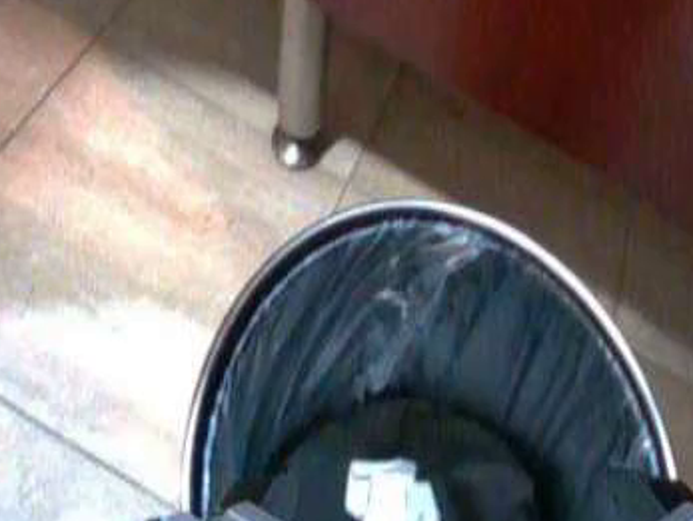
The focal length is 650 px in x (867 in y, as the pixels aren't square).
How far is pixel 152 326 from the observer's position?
2.036 feet

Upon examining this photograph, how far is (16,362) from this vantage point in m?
0.594

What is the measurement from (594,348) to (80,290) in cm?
48.6

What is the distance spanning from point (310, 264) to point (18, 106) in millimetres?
510

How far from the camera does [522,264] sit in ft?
1.055

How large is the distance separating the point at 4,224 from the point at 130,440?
8.07 inches

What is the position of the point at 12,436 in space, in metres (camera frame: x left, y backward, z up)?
(0.274, -0.569, -0.110)

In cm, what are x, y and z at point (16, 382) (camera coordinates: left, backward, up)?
(28.0, -58.8, -7.9)

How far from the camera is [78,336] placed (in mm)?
609

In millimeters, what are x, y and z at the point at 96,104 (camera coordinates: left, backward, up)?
(260, -717, 123)

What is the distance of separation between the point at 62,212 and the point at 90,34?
0.179 metres

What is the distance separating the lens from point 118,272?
0.643 meters

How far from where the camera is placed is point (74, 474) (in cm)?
56.3

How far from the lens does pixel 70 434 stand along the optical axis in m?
0.576

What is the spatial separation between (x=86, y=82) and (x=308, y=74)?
0.814ft

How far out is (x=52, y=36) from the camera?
74.6 cm

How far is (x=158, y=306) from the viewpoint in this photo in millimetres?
631

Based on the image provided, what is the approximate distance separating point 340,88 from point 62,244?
31.9cm
